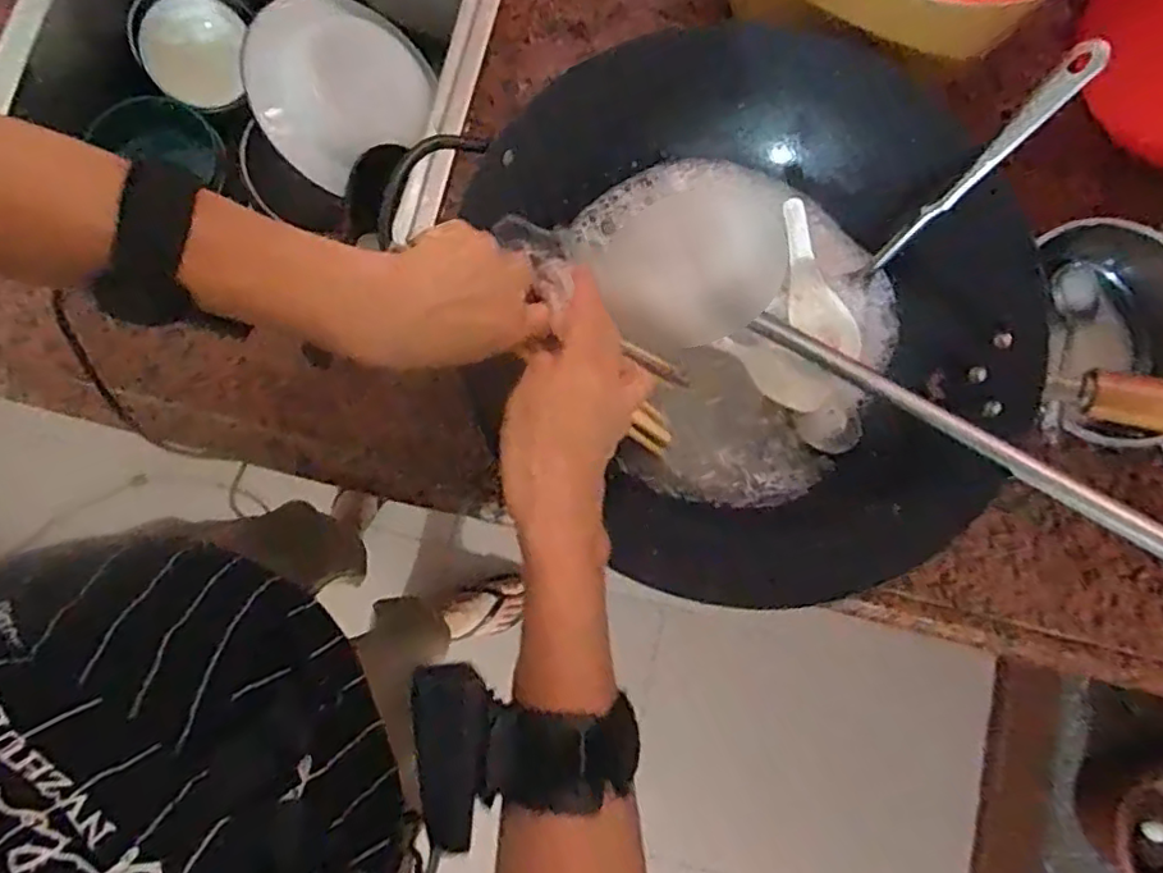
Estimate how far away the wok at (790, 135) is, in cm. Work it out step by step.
Endpoints: (661, 30), (902, 577)
Physical span: about 39.9 cm
Apparent span = sqrt((902 - 661)^2 + (577 - 30)^2) = 598 px
Focal length: about 710 px
Distance from the camera = focal length * physical span / apparent span = 710 * 39.9 / 598 = 47.4 cm
